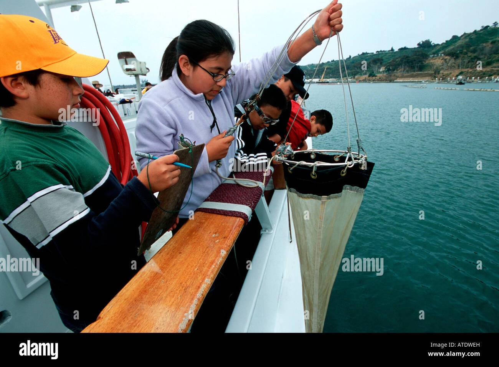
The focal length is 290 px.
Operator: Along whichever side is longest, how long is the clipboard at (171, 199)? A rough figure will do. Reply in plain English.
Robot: Roughly 0.38 meters.
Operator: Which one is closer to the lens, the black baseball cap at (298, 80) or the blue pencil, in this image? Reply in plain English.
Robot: The blue pencil is nearer the lens.
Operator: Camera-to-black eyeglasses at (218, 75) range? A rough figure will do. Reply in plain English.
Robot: Maybe 1.00 meters.
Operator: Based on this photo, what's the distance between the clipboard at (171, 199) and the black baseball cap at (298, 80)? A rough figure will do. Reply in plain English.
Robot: Around 1.29 meters.
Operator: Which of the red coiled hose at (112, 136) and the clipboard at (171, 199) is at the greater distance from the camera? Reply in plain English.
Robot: the red coiled hose
